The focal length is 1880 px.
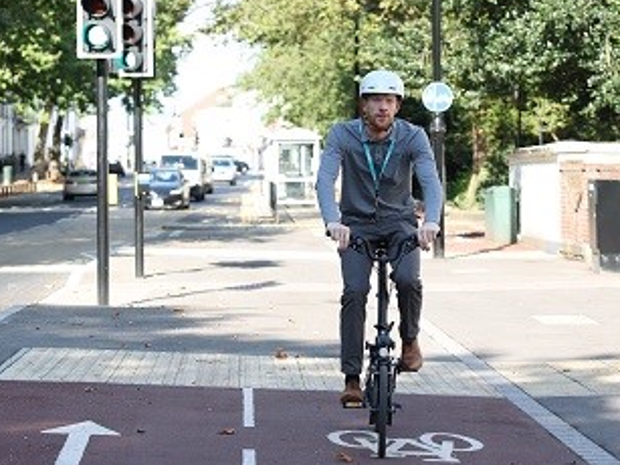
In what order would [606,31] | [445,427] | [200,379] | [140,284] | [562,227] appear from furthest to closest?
1. [606,31]
2. [562,227]
3. [140,284]
4. [200,379]
5. [445,427]

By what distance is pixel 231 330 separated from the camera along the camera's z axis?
17.4m

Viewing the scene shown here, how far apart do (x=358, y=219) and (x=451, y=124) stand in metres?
48.3

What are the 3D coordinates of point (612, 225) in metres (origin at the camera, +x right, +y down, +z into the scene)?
(4.41, -0.10, 27.47)

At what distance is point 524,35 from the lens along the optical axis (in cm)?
4147

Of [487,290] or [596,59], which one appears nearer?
[487,290]

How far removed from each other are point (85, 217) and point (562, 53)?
53.9ft

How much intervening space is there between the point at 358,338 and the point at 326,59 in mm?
46615

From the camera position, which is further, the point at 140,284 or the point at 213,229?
the point at 213,229

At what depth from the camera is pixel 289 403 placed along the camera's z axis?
39.3 feet

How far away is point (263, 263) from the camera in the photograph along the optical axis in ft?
96.1

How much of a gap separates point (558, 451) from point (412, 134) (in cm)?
187

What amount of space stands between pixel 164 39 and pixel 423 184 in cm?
5491

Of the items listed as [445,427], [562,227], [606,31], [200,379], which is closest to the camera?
[445,427]

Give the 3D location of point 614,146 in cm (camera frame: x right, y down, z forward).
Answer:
(519, -146, 3212)

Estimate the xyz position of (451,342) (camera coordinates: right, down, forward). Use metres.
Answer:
(1.23, 0.96, 16.47)

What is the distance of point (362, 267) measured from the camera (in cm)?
1005

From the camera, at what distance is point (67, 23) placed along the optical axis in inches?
2104

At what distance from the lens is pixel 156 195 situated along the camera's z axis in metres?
62.5

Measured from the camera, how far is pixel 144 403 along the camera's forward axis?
11.8 m

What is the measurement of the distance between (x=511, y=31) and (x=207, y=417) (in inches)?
1234

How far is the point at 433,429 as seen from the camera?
35.7ft

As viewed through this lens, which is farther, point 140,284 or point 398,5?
point 398,5
